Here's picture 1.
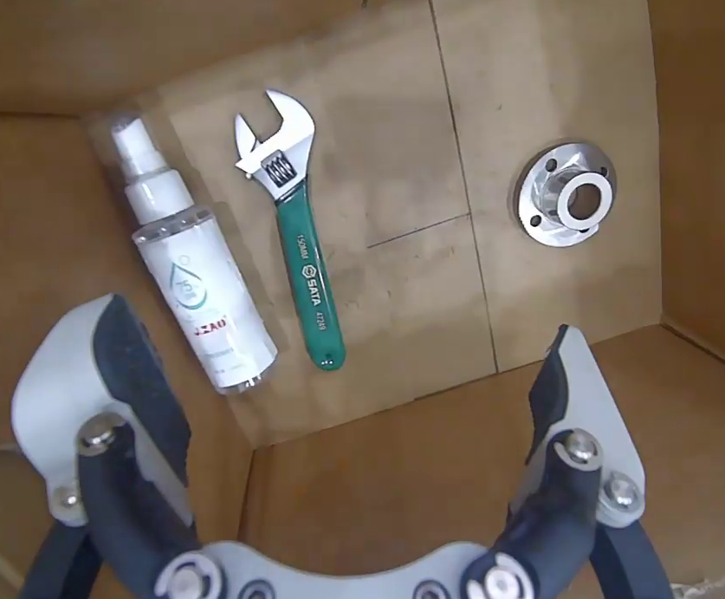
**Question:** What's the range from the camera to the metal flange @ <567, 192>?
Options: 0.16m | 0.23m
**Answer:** 0.23m

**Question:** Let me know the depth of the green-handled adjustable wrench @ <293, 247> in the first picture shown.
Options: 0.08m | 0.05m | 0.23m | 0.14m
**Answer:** 0.23m

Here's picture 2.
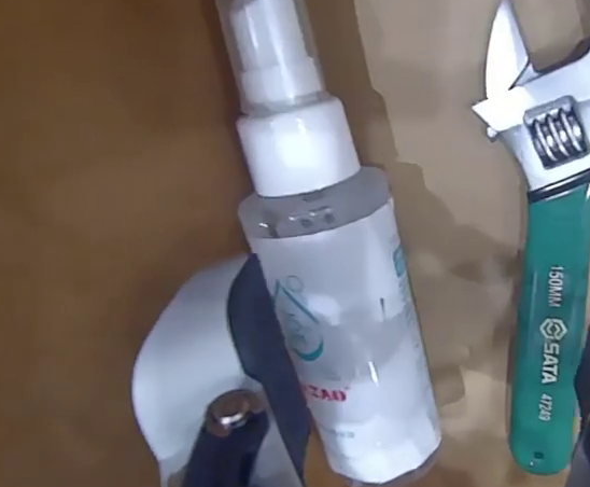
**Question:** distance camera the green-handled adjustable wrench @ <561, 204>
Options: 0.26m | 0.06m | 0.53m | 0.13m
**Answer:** 0.13m

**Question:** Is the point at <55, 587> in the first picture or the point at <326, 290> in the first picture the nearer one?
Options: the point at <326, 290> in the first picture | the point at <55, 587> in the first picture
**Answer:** the point at <55, 587> in the first picture

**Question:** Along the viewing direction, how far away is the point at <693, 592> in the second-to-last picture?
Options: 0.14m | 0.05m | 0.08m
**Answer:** 0.14m

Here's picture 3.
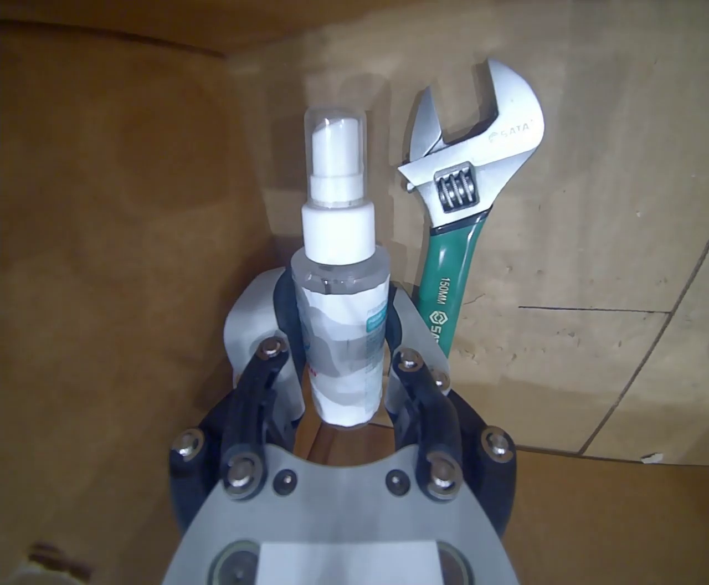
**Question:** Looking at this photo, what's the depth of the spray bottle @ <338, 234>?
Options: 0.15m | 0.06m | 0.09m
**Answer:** 0.09m

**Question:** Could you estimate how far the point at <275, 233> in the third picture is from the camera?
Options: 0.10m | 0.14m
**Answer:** 0.14m

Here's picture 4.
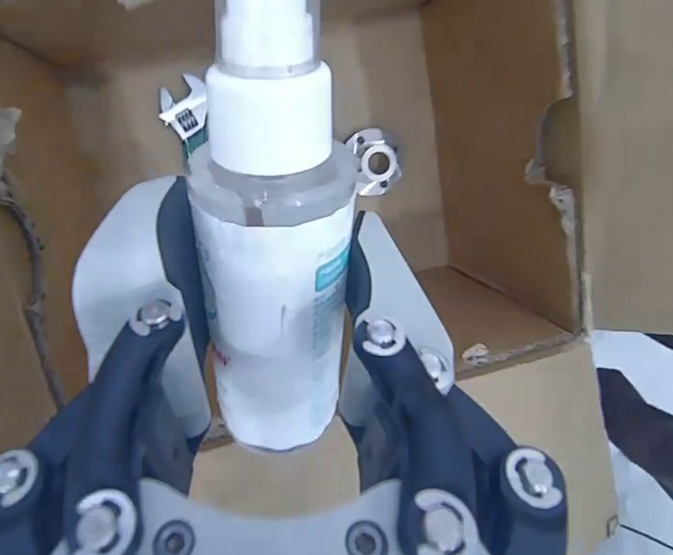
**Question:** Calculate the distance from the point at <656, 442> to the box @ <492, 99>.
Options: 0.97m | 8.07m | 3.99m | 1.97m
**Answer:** 0.97m

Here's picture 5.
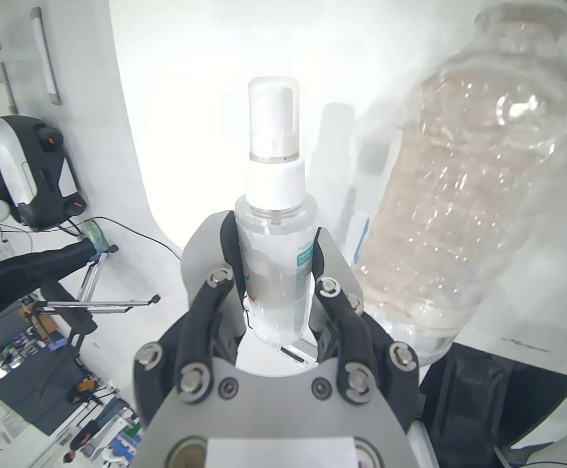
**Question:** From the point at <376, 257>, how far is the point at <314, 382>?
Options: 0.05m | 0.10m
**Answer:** 0.10m

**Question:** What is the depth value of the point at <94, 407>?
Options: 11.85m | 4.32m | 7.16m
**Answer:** 4.32m

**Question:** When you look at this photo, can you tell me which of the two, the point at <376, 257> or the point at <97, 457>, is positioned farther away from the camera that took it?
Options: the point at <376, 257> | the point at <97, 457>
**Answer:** the point at <97, 457>

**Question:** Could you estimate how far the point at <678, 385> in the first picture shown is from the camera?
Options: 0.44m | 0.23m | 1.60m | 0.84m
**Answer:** 0.23m

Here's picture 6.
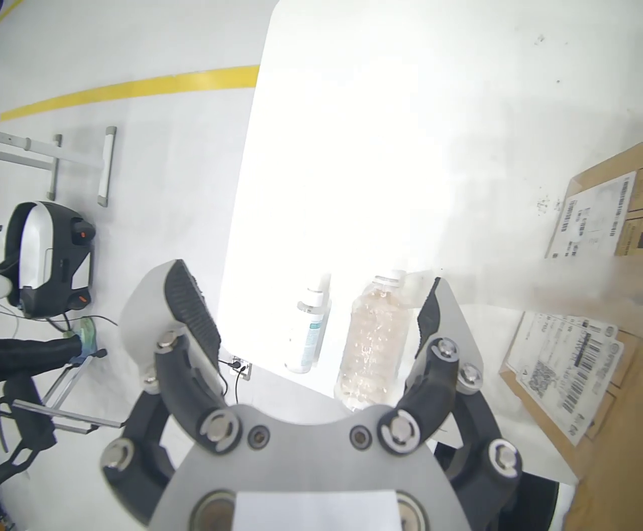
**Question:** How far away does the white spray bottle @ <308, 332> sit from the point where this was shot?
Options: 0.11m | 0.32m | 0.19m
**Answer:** 0.32m

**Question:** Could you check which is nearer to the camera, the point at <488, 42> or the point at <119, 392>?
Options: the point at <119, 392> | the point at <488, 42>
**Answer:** the point at <488, 42>

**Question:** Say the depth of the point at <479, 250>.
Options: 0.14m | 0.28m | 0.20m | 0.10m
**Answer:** 0.28m

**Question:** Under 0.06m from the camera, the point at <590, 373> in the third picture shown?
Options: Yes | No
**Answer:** No

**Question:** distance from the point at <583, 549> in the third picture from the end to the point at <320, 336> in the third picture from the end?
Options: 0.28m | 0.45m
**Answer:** 0.28m

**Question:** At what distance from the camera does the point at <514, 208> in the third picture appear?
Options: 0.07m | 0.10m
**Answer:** 0.10m

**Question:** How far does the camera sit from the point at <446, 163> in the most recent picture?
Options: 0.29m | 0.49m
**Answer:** 0.29m

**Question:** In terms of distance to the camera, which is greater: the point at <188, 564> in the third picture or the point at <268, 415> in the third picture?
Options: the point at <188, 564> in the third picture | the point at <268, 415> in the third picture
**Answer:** the point at <268, 415> in the third picture

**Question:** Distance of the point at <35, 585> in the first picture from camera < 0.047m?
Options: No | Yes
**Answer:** No

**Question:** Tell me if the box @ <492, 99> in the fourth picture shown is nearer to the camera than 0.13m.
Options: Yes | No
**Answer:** No

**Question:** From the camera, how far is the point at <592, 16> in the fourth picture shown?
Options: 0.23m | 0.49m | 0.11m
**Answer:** 0.23m

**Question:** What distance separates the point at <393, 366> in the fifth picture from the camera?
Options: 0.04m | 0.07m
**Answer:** 0.07m

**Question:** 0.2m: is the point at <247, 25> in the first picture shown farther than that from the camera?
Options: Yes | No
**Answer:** No

